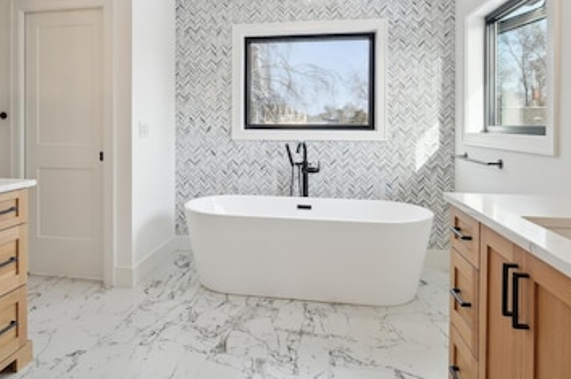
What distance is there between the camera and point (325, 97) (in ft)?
13.1

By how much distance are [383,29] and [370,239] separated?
1.86m

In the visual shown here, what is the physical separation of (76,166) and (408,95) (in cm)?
278

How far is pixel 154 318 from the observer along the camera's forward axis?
9.14 feet

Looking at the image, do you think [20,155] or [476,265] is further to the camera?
[20,155]

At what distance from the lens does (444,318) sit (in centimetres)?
295

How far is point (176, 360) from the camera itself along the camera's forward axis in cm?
233

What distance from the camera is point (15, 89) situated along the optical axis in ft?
10.4

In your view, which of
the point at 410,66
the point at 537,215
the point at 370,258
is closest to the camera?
the point at 537,215

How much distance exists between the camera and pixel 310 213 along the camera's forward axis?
3.67 meters

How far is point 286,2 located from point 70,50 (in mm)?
1881

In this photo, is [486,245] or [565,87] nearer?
[486,245]

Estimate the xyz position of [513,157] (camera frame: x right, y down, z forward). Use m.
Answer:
(1.29, -0.21, 2.66)

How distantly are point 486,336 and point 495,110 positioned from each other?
2136mm

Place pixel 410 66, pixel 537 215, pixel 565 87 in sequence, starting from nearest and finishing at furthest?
pixel 537 215
pixel 565 87
pixel 410 66

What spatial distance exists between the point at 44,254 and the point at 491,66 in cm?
369

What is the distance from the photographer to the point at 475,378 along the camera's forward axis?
165 cm

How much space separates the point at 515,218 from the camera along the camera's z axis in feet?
4.75

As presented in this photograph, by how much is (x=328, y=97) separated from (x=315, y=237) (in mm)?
1534

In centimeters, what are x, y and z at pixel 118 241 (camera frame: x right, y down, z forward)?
(-125, 37, 325)

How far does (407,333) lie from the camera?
9.03 feet

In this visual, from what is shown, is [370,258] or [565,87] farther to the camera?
[370,258]

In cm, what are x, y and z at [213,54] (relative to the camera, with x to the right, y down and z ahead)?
(-67, -126, 389)
